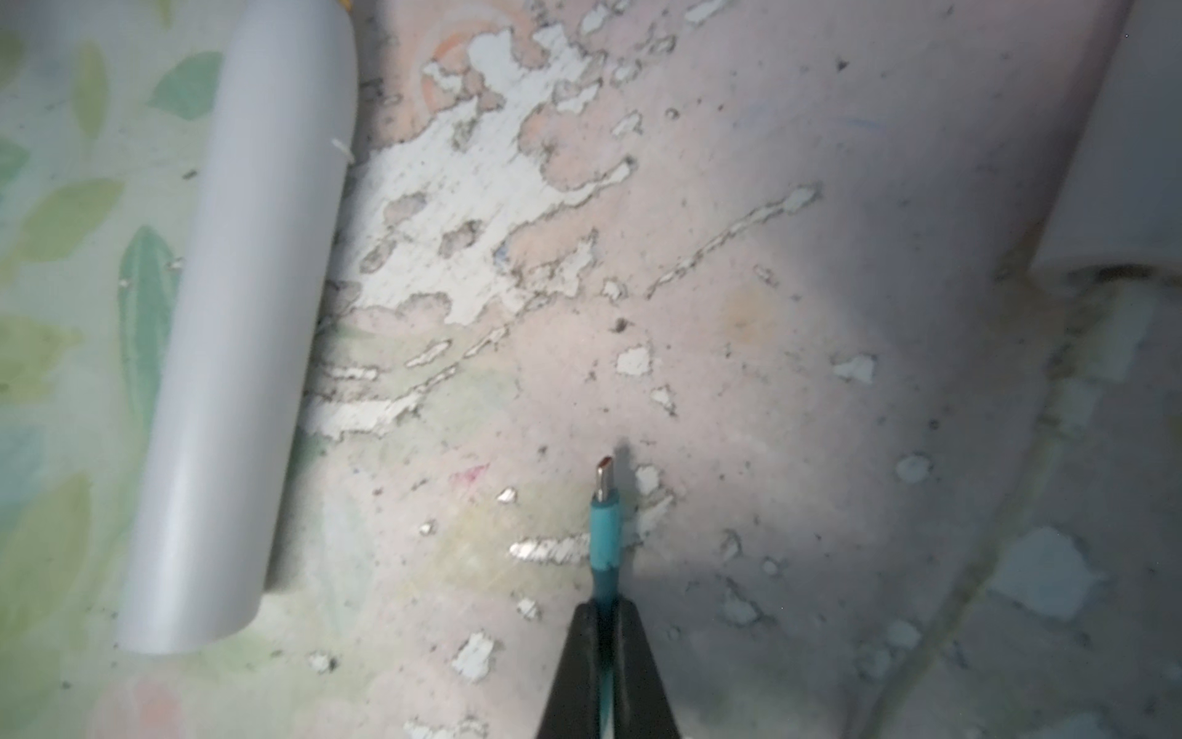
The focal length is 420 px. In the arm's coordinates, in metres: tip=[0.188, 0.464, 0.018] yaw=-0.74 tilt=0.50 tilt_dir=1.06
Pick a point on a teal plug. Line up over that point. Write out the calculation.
Teal plug: pixel (603, 519)
Going straight down, the gripper lands at: (600, 615)
Offset right in the picture ≈ 0.001 m
Offset up in the picture ≈ 0.023 m
Picture right, in the arm's axes = (cos(yaw), sin(yaw)) = (cos(-0.74), sin(-0.74)) = (0.738, -0.674)
Picture up, in the arm's axes = (-sin(yaw), cos(yaw)) = (0.674, 0.738)
Move = offset right · picture right + offset up · picture up = 0.001 · (0.738, -0.674) + 0.023 · (0.674, 0.738) = (0.016, 0.016) m
New position = tip + move = (0.188, 0.464) + (0.016, 0.016) = (0.204, 0.480) m
Length of the move = √(0.016² + 0.016²) = 0.023 m
Lined up already (within 0.02 m)? 0.023 ≥ 0.02, so no
